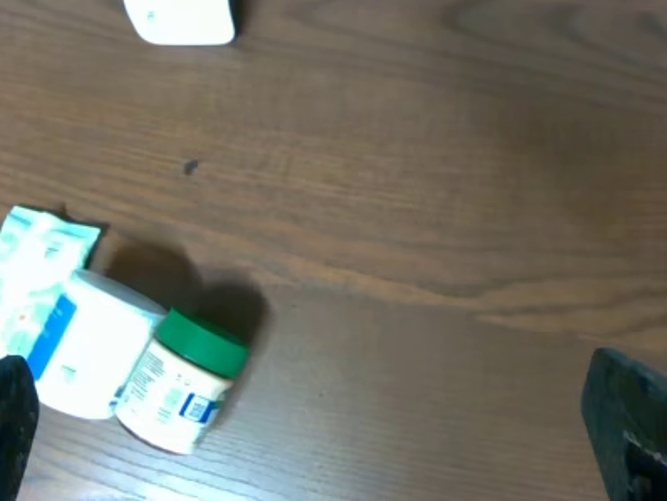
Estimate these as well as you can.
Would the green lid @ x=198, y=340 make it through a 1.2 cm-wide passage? No
